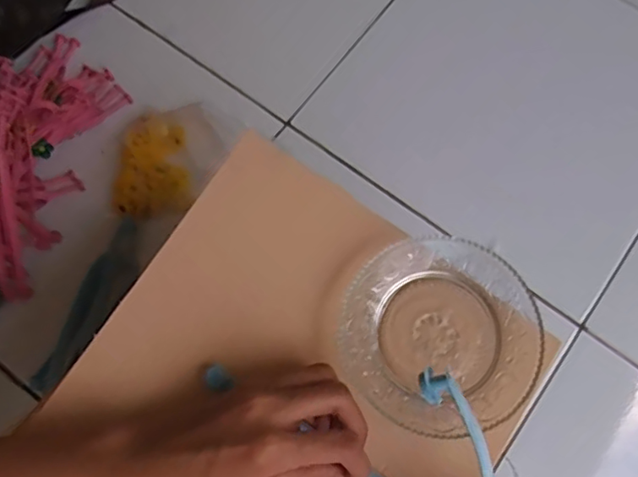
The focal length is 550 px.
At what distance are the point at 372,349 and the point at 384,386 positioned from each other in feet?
0.076

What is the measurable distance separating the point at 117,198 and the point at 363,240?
363mm

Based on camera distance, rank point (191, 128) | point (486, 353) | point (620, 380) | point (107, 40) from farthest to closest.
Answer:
1. point (107, 40)
2. point (620, 380)
3. point (191, 128)
4. point (486, 353)

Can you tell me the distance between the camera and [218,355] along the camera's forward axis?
33.8cm

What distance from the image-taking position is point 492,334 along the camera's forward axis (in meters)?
0.334

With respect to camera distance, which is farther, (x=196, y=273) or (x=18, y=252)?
(x=18, y=252)

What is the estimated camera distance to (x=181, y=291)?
34.9 centimetres

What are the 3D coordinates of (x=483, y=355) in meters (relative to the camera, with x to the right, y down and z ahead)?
(0.098, 0.070, 0.331)

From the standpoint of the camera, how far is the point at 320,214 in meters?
0.357

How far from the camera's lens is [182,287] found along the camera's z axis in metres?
0.349

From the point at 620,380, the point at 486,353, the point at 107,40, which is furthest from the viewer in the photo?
the point at 107,40

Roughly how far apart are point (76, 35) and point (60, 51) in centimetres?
3.1

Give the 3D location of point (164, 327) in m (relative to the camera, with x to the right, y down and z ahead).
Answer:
(-0.095, 0.055, 0.341)

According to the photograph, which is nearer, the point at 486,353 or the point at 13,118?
the point at 486,353

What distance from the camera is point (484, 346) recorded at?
1.089 feet

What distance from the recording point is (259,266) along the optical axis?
0.353 metres

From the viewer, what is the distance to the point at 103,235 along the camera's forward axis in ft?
2.027

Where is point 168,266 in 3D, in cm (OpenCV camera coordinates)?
(-9.6, 1.8, 35.2)

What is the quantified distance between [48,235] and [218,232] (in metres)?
0.339

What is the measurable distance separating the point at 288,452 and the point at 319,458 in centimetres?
1.6

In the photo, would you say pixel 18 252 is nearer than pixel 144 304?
No

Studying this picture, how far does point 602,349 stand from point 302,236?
39.0 cm

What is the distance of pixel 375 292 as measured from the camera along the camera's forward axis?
0.341 metres
